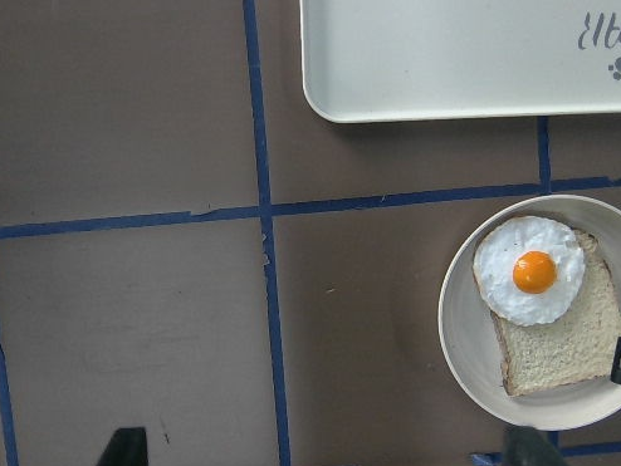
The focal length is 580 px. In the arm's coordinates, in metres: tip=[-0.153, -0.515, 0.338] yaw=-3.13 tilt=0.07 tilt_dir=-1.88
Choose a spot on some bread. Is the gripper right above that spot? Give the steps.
Bread: pixel (571, 349)
Going straight down, the gripper lands at: (284, 281)
Offset right in the image ≈ 0.239 m
Offset up in the image ≈ -0.062 m
Image right, in the arm's axes = (cos(yaw), sin(yaw)) = (cos(-3.13), sin(-3.13)) = (-1.000, -0.012)
Image up, in the arm's axes = (-sin(yaw), cos(yaw)) = (0.012, -1.000)
Move = offset right * image right + offset up * image up = 0.239 * (-1.000, -0.012) + (-0.062) * (0.012, -1.000) = (-0.240, 0.059) m
New position = tip + move = (-0.153, -0.515) + (-0.240, 0.059) = (-0.393, -0.456) m
Length of the move = sqrt((-0.240)^2 + 0.059^2) = 0.247 m
Lined up (within 0.02 m)? 0.247 >= 0.02, so no
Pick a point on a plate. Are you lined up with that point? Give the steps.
Plate: pixel (571, 406)
Going straight down, the gripper lands at: (284, 281)
Offset right in the image ≈ 0.243 m
Offset up in the image ≈ -0.113 m
Image right, in the arm's axes = (cos(yaw), sin(yaw)) = (cos(-3.13), sin(-3.13)) = (-1.000, -0.012)
Image up, in the arm's axes = (-sin(yaw), cos(yaw)) = (0.012, -1.000)
Move = offset right * image right + offset up * image up = 0.243 * (-1.000, -0.012) + (-0.113) * (0.012, -1.000) = (-0.244, 0.110) m
New position = tip + move = (-0.153, -0.515) + (-0.244, 0.110) = (-0.397, -0.405) m
Length of the move = sqrt((-0.244)^2 + 0.110^2) = 0.268 m
Lined up (within 0.02 m)? 0.268 >= 0.02, so no
